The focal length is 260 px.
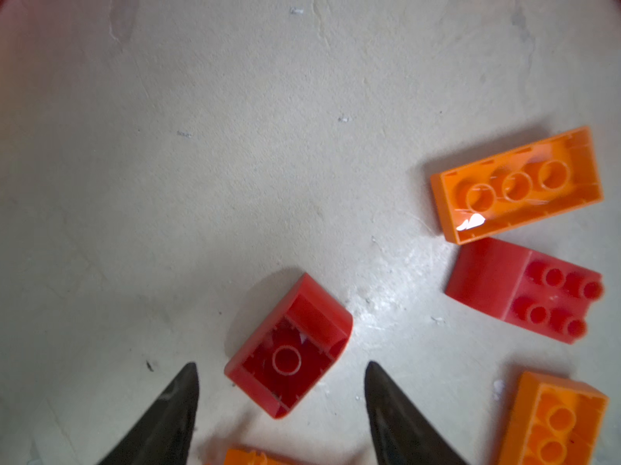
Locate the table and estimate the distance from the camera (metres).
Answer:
[205,161], 0.126 metres

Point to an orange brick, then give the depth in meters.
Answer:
(515, 185), 0.128 meters

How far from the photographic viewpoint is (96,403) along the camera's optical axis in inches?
5.39

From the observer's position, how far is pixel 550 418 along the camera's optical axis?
0.465ft

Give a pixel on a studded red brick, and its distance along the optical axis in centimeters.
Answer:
[523, 290], 12.6 centimeters

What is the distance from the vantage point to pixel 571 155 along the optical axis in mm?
126

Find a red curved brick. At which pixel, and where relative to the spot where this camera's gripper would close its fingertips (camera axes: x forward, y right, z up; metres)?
[287,346], offset (0.021, 0.000, 0.000)

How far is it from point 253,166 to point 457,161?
0.100m

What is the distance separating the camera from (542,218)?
0.412 ft

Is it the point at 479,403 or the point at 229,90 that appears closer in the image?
the point at 229,90

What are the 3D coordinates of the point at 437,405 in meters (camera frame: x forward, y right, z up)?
(0.148, 0.066, -0.086)

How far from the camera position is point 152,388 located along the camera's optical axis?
0.138 meters

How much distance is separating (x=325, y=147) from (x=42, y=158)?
14.7 centimetres

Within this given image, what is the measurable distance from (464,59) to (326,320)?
0.130m

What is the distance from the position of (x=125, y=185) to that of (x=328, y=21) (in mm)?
125

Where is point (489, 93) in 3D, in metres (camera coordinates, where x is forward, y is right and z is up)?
(0.131, 0.083, 0.062)

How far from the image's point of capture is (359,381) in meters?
0.144

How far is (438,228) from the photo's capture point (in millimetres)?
137

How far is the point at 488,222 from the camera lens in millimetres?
130

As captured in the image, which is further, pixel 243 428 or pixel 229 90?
pixel 243 428
